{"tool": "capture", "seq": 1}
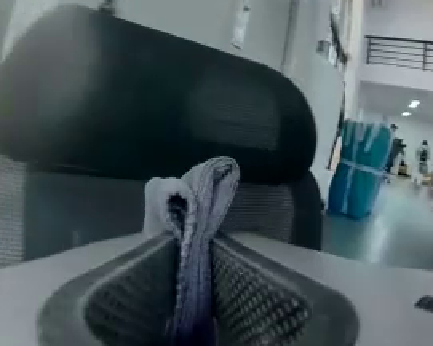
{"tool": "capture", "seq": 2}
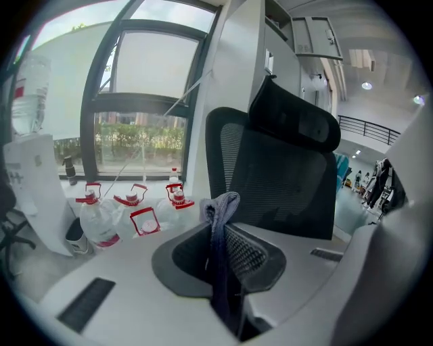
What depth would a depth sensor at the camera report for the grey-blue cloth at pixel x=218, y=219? 3.8 inches
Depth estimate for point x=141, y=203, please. 19.9 inches
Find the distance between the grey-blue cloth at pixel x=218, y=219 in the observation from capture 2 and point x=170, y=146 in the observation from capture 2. 37.9 inches
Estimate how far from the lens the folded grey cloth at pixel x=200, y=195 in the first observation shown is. 4.2 inches
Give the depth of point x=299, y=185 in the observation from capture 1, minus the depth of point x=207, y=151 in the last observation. 7.5 inches
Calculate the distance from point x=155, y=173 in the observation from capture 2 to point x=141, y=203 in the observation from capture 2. 18.8 inches
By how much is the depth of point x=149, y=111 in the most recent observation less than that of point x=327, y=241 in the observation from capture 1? 41.2 inches
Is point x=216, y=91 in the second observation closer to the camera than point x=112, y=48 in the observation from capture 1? No
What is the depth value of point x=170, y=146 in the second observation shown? 36.0 inches
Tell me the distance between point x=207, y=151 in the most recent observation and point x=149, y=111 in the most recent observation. 32.8 inches
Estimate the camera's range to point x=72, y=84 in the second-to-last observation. 7.0 inches
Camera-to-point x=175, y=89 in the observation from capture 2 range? 29.9 inches
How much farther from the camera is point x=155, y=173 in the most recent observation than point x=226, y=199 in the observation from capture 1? 32.0 inches
